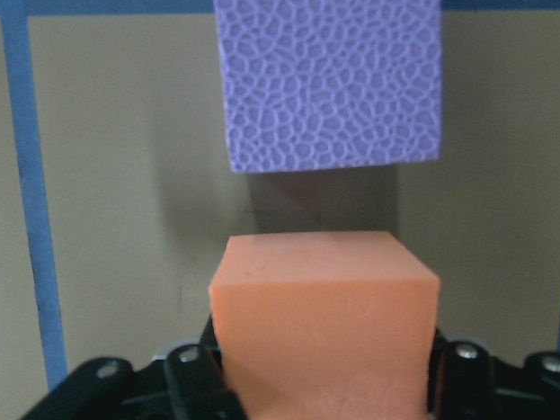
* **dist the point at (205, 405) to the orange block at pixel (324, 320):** 4.4 cm.
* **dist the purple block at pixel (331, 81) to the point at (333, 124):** 1.1 cm.
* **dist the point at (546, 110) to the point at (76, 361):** 23.5 cm.
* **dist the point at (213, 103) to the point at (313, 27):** 7.5 cm.
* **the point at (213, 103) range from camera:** 17.3 cm.
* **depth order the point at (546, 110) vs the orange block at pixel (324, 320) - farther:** The point at (546, 110).
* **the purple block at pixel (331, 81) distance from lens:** 11.1 cm.
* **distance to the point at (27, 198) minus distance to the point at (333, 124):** 6.7 cm.
